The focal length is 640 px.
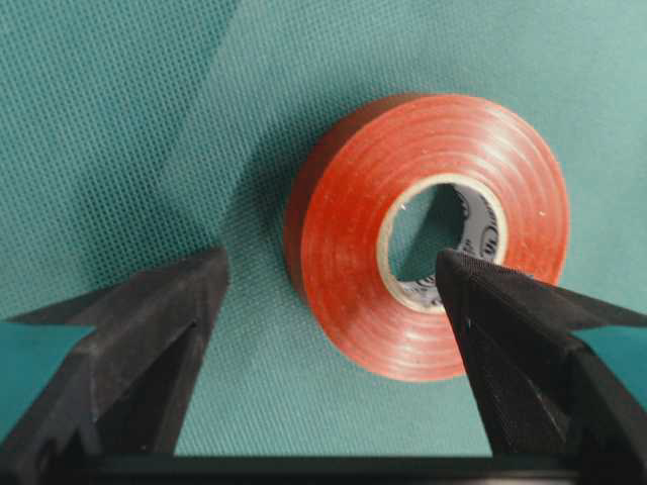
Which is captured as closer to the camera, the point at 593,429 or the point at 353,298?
the point at 593,429

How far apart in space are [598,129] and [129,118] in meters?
0.135

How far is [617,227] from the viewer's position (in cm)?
20.4

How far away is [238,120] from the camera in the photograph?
16.0 centimetres

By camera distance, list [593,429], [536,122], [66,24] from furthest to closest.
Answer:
[536,122] > [66,24] > [593,429]

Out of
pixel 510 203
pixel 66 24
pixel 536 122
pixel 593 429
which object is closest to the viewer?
pixel 593 429

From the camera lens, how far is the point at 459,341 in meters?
0.148

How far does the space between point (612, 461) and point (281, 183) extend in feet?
0.344

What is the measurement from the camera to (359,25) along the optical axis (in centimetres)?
16.3

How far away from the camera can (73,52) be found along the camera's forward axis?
145mm

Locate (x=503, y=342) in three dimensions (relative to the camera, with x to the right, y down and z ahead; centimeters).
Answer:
(3.5, 1.9, 11.7)

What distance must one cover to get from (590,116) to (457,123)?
61mm

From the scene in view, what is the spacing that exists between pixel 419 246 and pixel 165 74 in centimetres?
8.2

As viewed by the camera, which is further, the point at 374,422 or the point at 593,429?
the point at 374,422

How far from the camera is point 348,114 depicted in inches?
6.53

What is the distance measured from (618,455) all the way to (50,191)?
128 mm

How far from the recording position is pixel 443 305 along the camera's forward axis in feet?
0.545

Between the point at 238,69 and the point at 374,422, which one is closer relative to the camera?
the point at 238,69

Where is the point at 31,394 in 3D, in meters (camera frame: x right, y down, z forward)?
(-0.039, 0.022, 0.089)

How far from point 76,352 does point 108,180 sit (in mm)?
68

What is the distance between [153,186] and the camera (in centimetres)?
15.7

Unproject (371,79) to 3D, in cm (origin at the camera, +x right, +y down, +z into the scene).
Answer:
(1.5, -4.1, 16.7)

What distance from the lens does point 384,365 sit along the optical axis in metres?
0.165
